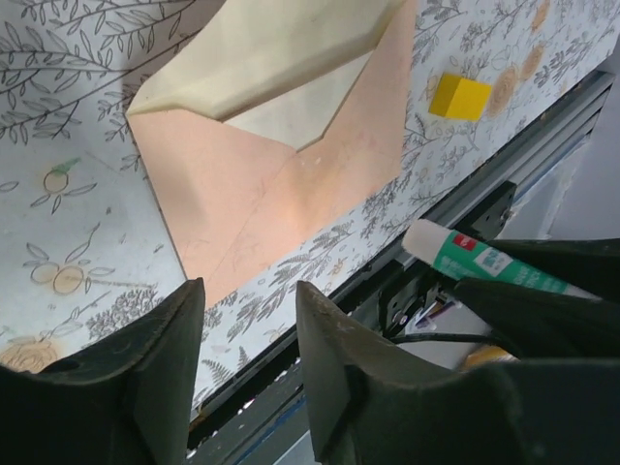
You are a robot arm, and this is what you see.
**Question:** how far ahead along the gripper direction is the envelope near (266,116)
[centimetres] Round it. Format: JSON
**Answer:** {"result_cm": 8}

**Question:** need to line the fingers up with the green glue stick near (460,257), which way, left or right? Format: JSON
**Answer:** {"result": "right"}

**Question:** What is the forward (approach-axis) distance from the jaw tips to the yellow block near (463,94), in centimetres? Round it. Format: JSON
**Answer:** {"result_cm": 16}

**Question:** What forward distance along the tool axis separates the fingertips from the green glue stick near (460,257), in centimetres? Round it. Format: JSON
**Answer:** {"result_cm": 3}

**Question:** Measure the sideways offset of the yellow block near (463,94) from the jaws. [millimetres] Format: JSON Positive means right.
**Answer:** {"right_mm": 135}

